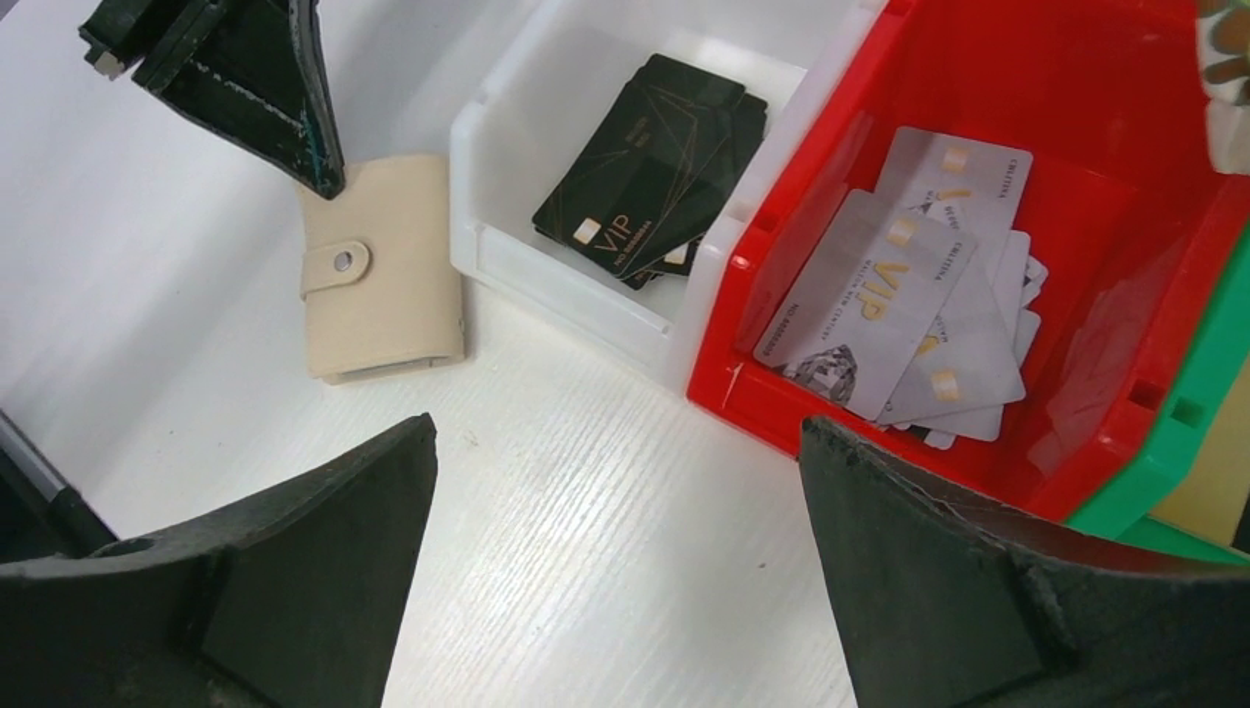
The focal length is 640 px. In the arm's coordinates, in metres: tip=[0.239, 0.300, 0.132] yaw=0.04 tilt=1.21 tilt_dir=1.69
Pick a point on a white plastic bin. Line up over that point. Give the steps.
White plastic bin: pixel (779, 44)
Where the gripper would land: (681, 485)
Error right in the image ~ 0.054 m
Error up in the image ~ 0.200 m
Image right, in the arm's axes = (cos(yaw), sin(yaw)) = (cos(0.04), sin(0.04)) = (0.999, 0.040)
Image up, in the arm's axes = (-sin(yaw), cos(yaw)) = (-0.040, 0.999)
Move = error right * image right + error up * image up = 0.054 * (0.999, 0.040) + 0.200 * (-0.040, 0.999) = (0.046, 0.202) m
New position = tip + move = (0.239, 0.300) + (0.046, 0.202) = (0.285, 0.502) m
Length of the move = sqrt(0.046**2 + 0.202**2) = 0.207 m
Lined up before the move (within 0.02 m)? 0.207 >= 0.02, so no
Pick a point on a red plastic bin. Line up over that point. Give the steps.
Red plastic bin: pixel (1056, 77)
Where the gripper would land: (681, 485)
Error right in the image ~ 0.147 m
Error up in the image ~ 0.135 m
Image right, in the arm's axes = (cos(yaw), sin(yaw)) = (cos(0.04), sin(0.04)) = (0.999, 0.040)
Image up, in the arm's axes = (-sin(yaw), cos(yaw)) = (-0.040, 0.999)
Move = error right * image right + error up * image up = 0.147 * (0.999, 0.040) + 0.135 * (-0.040, 0.999) = (0.141, 0.141) m
New position = tip + move = (0.239, 0.300) + (0.141, 0.141) = (0.380, 0.441) m
Length of the move = sqrt(0.141**2 + 0.141**2) = 0.199 m
Lined up before the move (within 0.02 m)? 0.199 >= 0.02, so no
